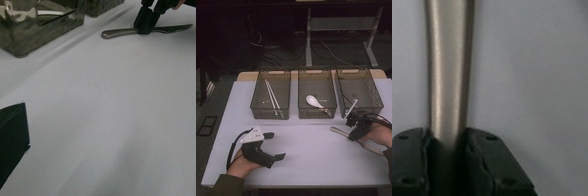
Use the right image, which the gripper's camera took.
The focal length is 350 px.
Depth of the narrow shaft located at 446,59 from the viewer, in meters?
Approximately 0.093 m.
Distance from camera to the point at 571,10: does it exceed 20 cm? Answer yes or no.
No.
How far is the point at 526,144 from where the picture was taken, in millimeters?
Approximately 111 mm.
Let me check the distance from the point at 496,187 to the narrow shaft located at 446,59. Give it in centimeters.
Approximately 3.9 cm.
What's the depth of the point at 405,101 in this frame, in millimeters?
Approximately 103 mm.
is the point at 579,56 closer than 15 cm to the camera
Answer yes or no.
Yes.
